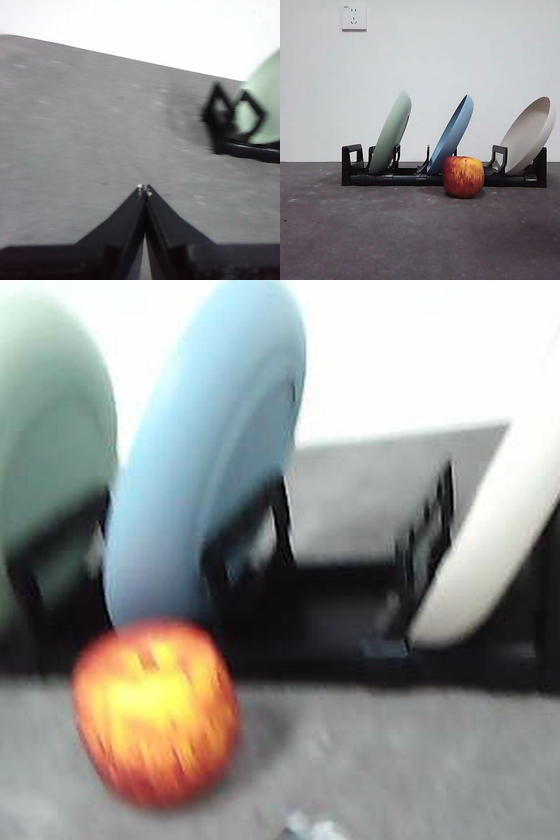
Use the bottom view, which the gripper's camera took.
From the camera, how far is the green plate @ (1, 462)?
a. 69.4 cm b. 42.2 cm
b
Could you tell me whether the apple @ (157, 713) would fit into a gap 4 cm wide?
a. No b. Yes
a
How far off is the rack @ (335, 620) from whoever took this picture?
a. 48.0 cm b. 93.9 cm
a
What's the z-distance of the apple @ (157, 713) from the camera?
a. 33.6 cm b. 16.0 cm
a
